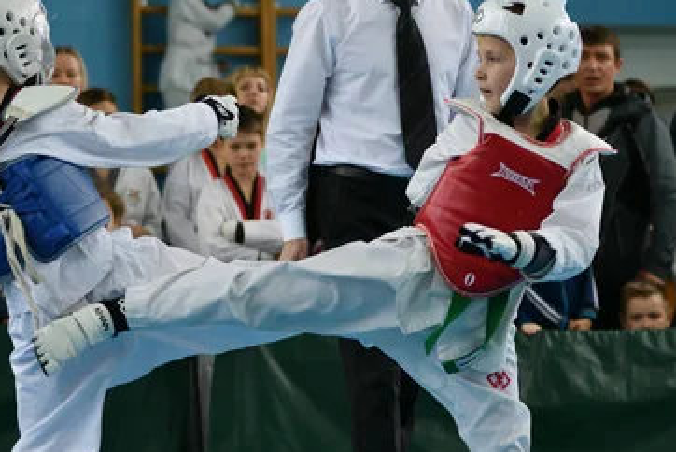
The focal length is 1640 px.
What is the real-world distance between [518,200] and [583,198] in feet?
0.60

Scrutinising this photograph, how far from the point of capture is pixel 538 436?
24.7 ft

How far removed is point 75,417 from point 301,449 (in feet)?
9.34

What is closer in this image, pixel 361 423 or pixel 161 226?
pixel 361 423

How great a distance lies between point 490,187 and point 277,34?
33.7 ft

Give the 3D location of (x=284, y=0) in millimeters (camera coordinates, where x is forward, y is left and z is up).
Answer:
(14813, 481, 2034)

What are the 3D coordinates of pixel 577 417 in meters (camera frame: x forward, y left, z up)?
(7.56, -1.09, -0.87)

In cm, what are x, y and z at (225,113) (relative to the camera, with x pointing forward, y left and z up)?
(483, 33, 33)

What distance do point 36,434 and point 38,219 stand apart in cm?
61

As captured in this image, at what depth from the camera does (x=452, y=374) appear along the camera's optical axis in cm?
469

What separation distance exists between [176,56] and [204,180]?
19.1ft

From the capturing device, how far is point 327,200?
557 centimetres

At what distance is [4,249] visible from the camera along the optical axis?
4626 mm

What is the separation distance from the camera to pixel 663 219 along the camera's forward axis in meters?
7.78

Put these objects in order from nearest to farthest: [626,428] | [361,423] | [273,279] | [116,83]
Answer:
1. [273,279]
2. [361,423]
3. [626,428]
4. [116,83]

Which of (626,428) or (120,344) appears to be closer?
(120,344)

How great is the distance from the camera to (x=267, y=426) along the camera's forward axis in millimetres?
7396

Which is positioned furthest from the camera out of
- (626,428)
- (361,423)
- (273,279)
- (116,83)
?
(116,83)

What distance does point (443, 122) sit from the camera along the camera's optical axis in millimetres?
5532

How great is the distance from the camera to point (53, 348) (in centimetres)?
441

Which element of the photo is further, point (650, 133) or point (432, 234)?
point (650, 133)

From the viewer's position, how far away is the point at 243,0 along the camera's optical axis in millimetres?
14746

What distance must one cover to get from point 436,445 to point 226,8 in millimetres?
7376
